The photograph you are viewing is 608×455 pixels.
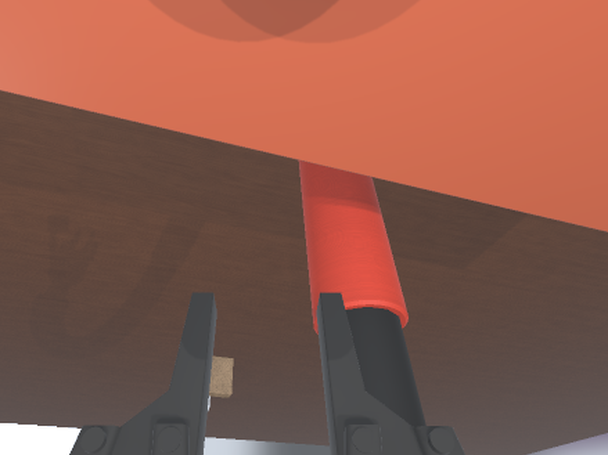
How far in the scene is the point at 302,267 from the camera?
177.1cm

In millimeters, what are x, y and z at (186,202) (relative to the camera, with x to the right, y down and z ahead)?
(-434, -90, 1412)

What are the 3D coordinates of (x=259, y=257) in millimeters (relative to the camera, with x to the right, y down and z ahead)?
(-197, 132, 1696)

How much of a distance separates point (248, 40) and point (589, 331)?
2838 millimetres

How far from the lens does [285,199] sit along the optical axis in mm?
1441

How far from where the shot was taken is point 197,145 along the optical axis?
1228 mm

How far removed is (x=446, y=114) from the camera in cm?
23.6

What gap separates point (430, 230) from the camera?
1630 millimetres

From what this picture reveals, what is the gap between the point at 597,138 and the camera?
10.22 inches

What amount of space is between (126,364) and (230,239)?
1.51 metres

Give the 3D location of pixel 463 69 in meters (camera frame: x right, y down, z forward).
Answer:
(0.081, -0.081, 0.217)

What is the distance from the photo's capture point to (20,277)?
1.69 meters

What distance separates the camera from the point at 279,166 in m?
1.32

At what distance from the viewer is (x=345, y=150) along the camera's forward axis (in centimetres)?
25.0

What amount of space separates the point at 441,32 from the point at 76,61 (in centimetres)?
18.1
